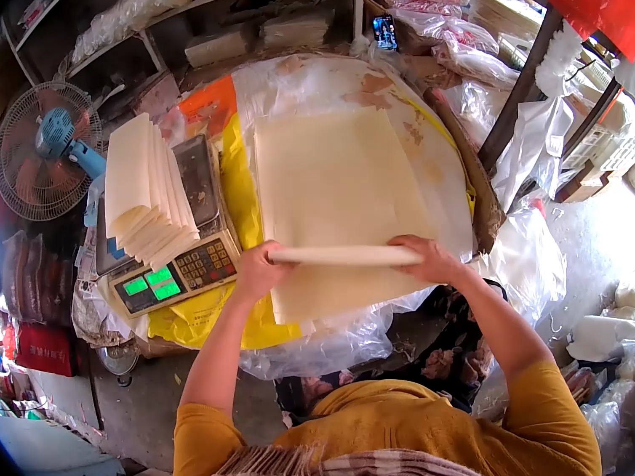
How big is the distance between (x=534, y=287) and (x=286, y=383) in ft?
2.52

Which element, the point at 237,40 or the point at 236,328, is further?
the point at 237,40

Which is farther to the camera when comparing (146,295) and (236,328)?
(146,295)

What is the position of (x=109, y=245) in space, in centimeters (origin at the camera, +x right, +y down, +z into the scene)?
(-45.8, 2.2, 43.1)

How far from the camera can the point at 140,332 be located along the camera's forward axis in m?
0.48

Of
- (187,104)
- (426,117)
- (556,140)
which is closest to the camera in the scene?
(556,140)

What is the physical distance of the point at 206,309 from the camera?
1.524 feet

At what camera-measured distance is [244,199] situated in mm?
525

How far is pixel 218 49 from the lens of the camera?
2.551 ft

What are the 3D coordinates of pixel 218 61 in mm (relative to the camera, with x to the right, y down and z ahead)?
(-436, -734, 849)

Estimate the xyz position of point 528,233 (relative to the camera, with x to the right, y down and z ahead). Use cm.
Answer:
(68.8, -1.0, 64.2)

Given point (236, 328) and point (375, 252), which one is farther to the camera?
point (375, 252)

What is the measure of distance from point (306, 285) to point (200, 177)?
0.30 m

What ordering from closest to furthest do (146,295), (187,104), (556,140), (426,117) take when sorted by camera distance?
(556,140) < (146,295) < (426,117) < (187,104)

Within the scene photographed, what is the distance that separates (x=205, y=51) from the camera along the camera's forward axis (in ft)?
2.55

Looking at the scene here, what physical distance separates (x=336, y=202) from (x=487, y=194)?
31.6cm

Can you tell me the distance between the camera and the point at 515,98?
316mm

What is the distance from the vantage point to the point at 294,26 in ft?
2.57

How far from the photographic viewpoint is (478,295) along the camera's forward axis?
1.096 feet

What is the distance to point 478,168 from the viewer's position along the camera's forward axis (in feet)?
1.50

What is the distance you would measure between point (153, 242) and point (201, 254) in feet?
0.33

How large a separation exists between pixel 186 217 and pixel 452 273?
1.442 feet

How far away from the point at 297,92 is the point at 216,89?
0.31 metres
